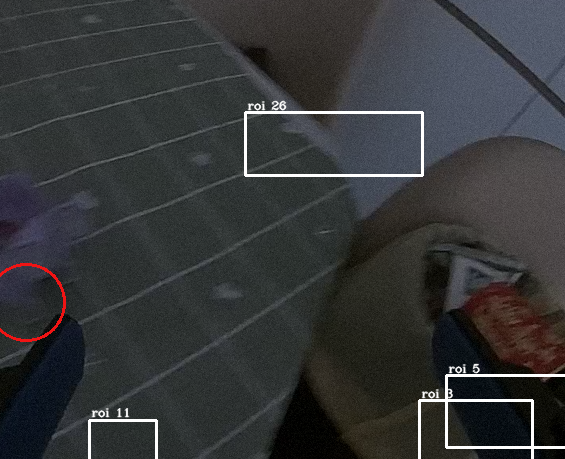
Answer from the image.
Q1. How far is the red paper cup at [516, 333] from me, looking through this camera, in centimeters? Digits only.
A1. 28.7

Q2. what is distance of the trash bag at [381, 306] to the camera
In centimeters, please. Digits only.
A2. 31.9

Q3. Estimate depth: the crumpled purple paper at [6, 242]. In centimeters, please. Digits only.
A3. 22.2

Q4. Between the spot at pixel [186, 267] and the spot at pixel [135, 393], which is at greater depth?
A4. spot at pixel [186, 267]

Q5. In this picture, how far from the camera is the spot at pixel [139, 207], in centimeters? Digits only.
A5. 31.2

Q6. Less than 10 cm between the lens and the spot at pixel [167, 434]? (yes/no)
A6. No

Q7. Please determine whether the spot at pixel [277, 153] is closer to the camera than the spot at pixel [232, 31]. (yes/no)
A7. Yes

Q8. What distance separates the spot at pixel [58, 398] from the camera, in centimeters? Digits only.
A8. 9.6

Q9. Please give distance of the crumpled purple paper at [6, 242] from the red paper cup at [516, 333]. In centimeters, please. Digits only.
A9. 30.5

